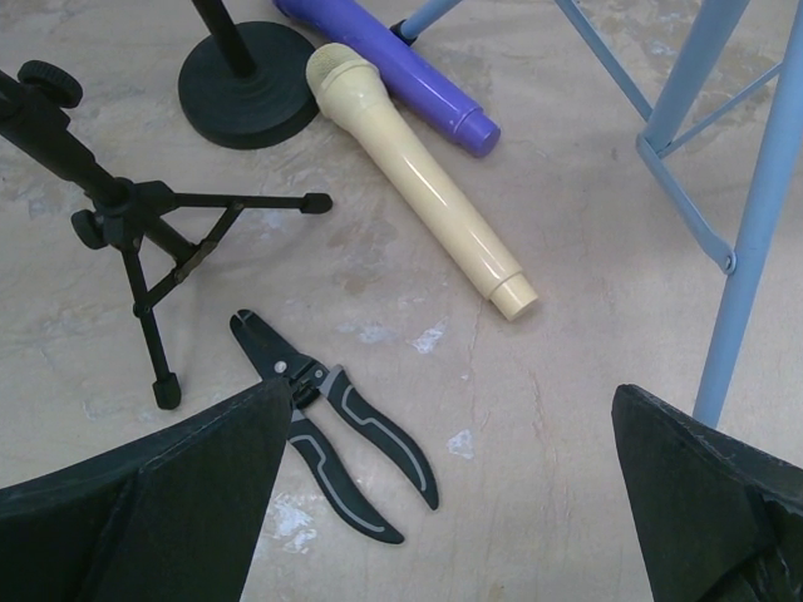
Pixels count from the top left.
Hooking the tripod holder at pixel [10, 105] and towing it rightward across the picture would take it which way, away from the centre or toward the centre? toward the centre
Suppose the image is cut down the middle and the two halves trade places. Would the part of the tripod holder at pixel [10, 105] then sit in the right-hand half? yes
